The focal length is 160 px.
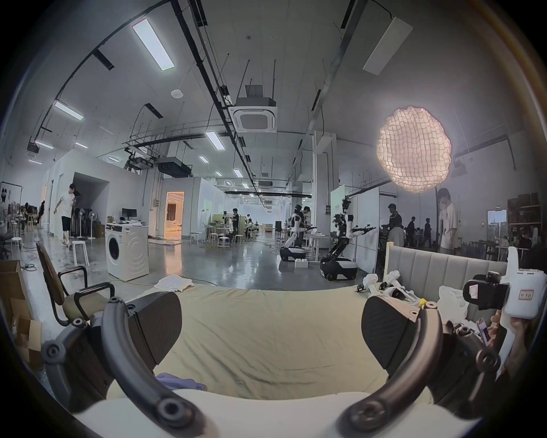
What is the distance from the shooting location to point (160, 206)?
20.804 feet

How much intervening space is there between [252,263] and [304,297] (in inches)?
120.97

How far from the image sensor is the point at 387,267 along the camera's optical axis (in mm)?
1209

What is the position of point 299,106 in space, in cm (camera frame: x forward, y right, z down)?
(468.2, 88.3, -392.1)

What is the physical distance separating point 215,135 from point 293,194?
14.985ft

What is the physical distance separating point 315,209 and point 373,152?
4252 mm

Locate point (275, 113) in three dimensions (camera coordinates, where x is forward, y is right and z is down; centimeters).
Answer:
(282.4, 3.1, -215.9)

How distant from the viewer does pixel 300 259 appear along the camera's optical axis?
376.1cm

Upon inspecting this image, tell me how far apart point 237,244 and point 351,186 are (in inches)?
235.42

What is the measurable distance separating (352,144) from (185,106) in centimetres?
712.7

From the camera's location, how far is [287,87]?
3.83 metres

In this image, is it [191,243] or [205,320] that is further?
[191,243]

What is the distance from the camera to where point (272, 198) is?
761.7 centimetres

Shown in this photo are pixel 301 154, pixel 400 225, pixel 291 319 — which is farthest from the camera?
pixel 301 154

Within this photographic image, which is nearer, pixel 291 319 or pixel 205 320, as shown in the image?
pixel 205 320

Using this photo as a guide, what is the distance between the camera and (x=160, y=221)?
20.514 feet

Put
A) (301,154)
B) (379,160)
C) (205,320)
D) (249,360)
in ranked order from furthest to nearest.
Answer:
1. (301,154)
2. (379,160)
3. (205,320)
4. (249,360)

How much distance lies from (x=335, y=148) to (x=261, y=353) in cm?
732.4

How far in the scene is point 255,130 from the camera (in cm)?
348.9

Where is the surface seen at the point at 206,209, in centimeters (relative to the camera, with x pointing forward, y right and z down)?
(699.5, -307.5, -47.7)

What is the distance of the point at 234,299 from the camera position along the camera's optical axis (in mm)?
966

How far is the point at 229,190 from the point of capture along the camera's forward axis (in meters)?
7.58

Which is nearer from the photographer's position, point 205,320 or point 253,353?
point 253,353
